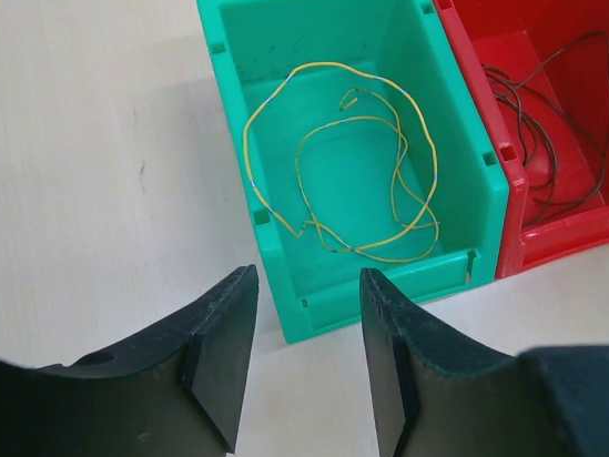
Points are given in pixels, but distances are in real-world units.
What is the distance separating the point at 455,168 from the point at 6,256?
0.264 meters

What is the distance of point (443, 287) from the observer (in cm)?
23.3

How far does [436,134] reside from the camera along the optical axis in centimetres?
24.1

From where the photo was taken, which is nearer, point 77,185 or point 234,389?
point 234,389

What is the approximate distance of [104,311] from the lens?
0.841 feet

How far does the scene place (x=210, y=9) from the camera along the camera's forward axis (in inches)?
8.69

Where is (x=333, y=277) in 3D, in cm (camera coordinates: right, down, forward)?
(1.8, 3.0, 26.5)

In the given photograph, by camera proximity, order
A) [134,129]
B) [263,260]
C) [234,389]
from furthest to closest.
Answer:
[134,129] > [263,260] > [234,389]

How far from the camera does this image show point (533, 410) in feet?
0.123

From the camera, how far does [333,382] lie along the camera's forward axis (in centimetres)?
25.0

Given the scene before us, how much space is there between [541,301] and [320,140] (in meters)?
0.176

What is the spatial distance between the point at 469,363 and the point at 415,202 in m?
0.221

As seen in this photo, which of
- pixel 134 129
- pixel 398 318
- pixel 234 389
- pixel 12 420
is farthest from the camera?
pixel 134 129

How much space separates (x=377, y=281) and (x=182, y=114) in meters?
0.216

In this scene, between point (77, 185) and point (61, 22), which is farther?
point (61, 22)

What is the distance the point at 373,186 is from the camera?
11.05 inches

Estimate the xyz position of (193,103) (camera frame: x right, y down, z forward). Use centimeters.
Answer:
(-7.4, -8.4, 29.4)

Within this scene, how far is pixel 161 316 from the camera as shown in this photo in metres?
0.257

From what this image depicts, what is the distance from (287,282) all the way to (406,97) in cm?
13.8

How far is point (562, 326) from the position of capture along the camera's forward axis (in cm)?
26.3

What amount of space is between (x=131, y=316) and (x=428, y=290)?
0.558 feet

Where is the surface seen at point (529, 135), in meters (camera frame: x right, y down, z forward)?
(0.156, -0.064, 0.292)
